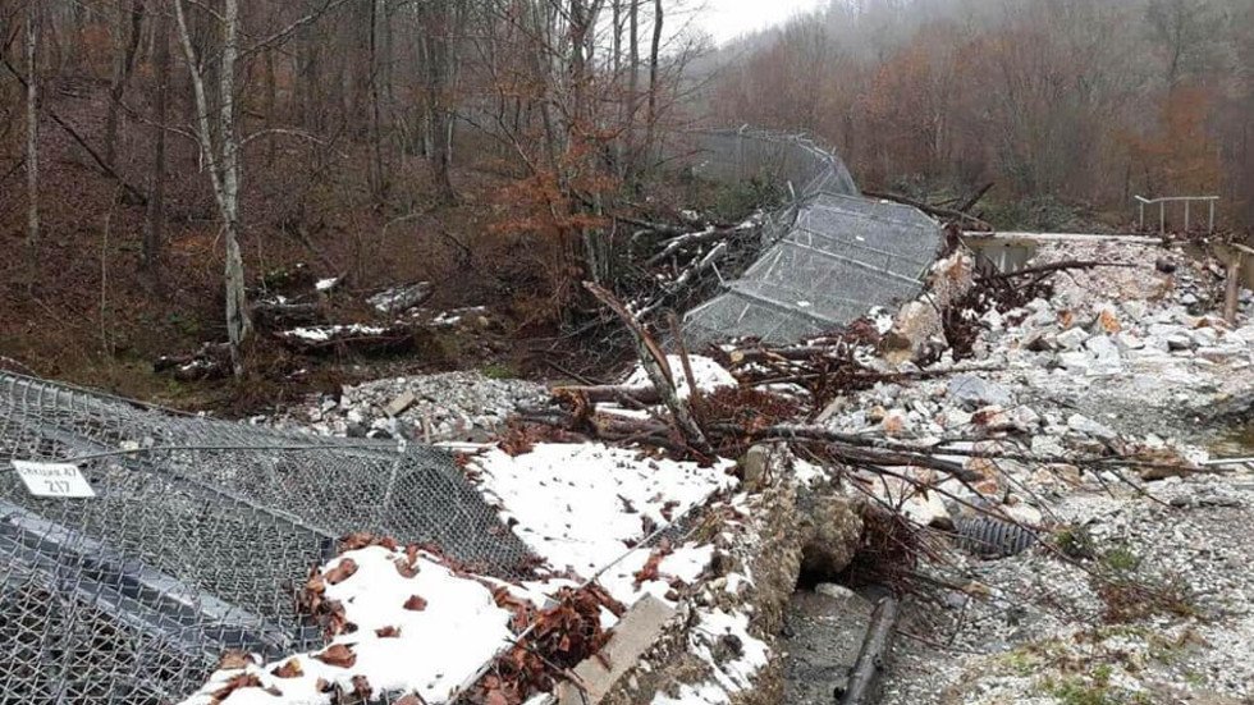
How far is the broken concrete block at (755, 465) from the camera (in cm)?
551.2
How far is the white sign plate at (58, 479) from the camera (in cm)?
291.8
